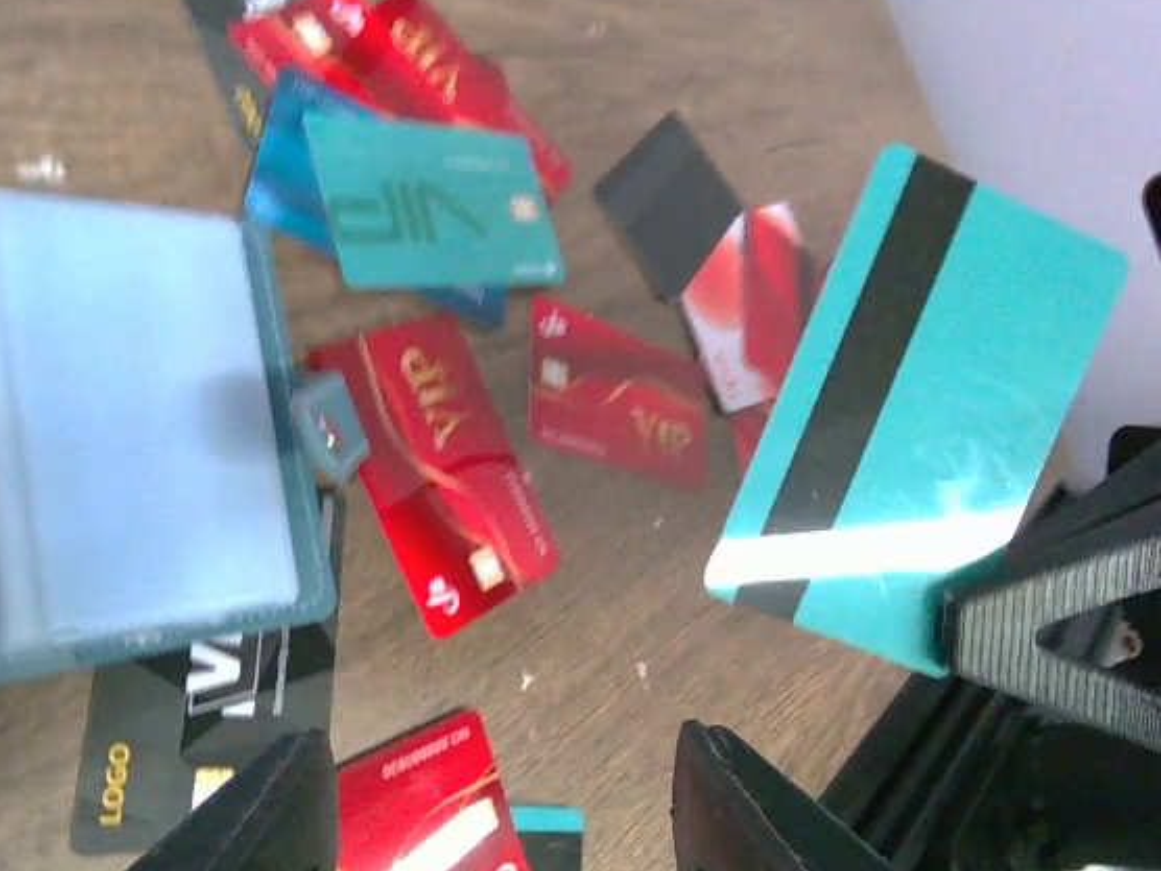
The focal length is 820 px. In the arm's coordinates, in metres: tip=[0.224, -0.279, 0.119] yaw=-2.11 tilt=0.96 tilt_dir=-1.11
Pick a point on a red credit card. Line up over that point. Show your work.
Red credit card: at (443, 477)
Where the gripper would land: (202, 770)
Offset right in the image: about 0.060 m
Offset up in the image: about 0.079 m
Image right, in the arm's axes = (cos(yaw), sin(yaw)) = (cos(-2.11), sin(-2.11)) = (-0.513, -0.858)
Image up, in the arm's axes = (-sin(yaw), cos(yaw)) = (0.858, -0.513)
Move = offset right * image right + offset up * image up = 0.060 * (-0.513, -0.858) + 0.079 * (0.858, -0.513) = (0.037, -0.092) m
New position = tip + move = (0.224, -0.279) + (0.037, -0.092) = (0.261, -0.371) m
Length of the move = sqrt(0.037^2 + (-0.092)^2) = 0.099 m
Lined up before moving (within 0.02 m)? 0.099 >= 0.02, so no
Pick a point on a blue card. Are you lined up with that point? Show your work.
Blue card: at (963, 310)
Where the gripper would land: (202, 770)
Offset right in the image: about 0.081 m
Offset up in the image: about 0.077 m
Image right, in the arm's axes = (cos(yaw), sin(yaw)) = (cos(-2.11), sin(-2.11)) = (-0.513, -0.858)
Image up, in the arm's axes = (-sin(yaw), cos(yaw)) = (0.858, -0.513)
Move = offset right * image right + offset up * image up = 0.081 * (-0.513, -0.858) + 0.077 * (0.858, -0.513) = (0.025, -0.109) m
New position = tip + move = (0.224, -0.279) + (0.025, -0.109) = (0.249, -0.388) m
Length of the move = sqrt(0.025^2 + (-0.109)^2) = 0.112 m
Lined up (within 0.02 m)? 0.112 >= 0.02, so no
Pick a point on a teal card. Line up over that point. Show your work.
Teal card: at (431, 205)
Where the gripper would land: (202, 770)
Offset right in the image: about 0.049 m
Offset up in the image: about 0.165 m
Image right, in the arm's axes = (cos(yaw), sin(yaw)) = (cos(-2.11), sin(-2.11)) = (-0.513, -0.858)
Image up, in the arm's axes = (-sin(yaw), cos(yaw)) = (0.858, -0.513)
Move = offset right * image right + offset up * image up = 0.049 * (-0.513, -0.858) + 0.165 * (0.858, -0.513) = (0.116, -0.127) m
New position = tip + move = (0.224, -0.279) + (0.116, -0.127) = (0.340, -0.406) m
Length of the move = sqrt(0.116^2 + (-0.127)^2) = 0.172 m
Lined up before moving (within 0.02 m)? 0.172 >= 0.02, so no
